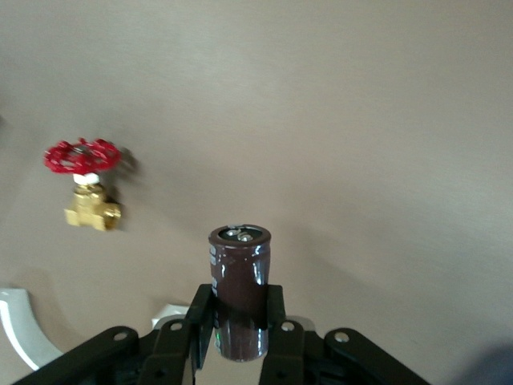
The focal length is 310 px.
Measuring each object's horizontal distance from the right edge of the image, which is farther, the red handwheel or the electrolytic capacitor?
the red handwheel
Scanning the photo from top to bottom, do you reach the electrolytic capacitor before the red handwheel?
no
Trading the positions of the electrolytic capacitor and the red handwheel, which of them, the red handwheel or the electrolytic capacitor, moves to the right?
the red handwheel
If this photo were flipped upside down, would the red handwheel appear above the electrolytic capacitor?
no
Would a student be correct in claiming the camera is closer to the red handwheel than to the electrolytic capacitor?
no
